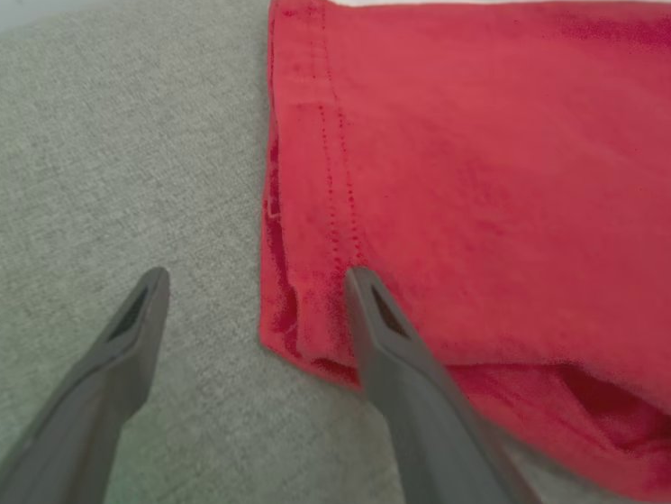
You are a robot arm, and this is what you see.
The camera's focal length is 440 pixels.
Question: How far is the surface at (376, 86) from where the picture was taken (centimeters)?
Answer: 16.7 cm

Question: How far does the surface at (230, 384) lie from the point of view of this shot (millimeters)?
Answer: 98 mm

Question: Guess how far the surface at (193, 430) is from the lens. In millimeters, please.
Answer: 91 mm

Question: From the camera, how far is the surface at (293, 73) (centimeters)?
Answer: 16.0 cm

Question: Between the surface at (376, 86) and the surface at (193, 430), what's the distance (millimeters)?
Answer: 134 mm

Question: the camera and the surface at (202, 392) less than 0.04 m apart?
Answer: no

